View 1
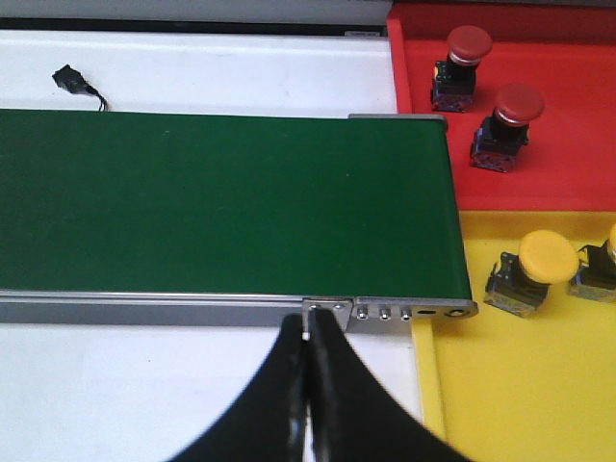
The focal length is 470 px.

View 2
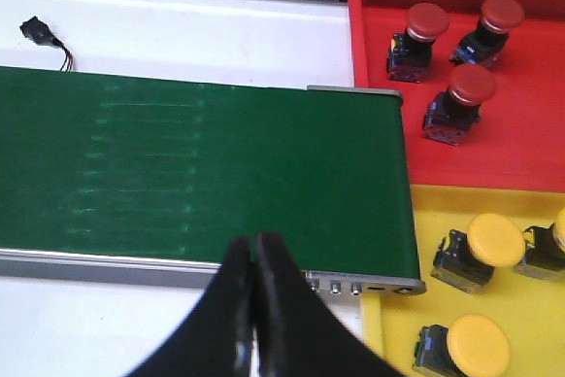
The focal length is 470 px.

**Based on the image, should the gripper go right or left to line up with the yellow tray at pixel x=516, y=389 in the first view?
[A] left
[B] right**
B

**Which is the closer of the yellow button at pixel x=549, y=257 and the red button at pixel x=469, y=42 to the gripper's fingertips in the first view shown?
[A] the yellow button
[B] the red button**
A

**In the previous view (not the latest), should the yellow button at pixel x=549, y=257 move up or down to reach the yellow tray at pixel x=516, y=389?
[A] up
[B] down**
B

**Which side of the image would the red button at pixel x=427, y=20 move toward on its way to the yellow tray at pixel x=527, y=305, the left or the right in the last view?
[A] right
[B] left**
A

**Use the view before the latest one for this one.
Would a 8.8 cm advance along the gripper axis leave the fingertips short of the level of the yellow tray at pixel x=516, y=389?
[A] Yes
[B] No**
A

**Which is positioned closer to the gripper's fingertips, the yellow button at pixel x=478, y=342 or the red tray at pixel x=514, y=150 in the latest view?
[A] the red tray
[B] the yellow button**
B

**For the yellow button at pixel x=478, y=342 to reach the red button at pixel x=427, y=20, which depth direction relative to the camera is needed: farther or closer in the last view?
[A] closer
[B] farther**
B

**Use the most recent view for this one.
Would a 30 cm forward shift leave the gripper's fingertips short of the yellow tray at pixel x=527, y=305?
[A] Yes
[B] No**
B

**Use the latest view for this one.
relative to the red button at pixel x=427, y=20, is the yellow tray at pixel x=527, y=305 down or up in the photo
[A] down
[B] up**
A

